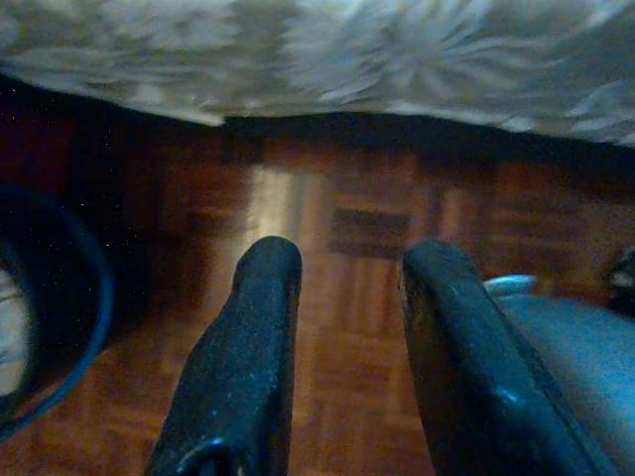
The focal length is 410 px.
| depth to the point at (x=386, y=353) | 68.3 centimeters |
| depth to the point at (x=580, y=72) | 29.4 centimeters |
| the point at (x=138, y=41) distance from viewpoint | 32.2 centimeters |
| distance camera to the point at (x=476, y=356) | 6.0 centimeters |
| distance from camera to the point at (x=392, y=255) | 67.4 centimeters |
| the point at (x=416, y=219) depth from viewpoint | 66.6 centimeters |
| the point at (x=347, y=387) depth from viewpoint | 69.4 centimeters |
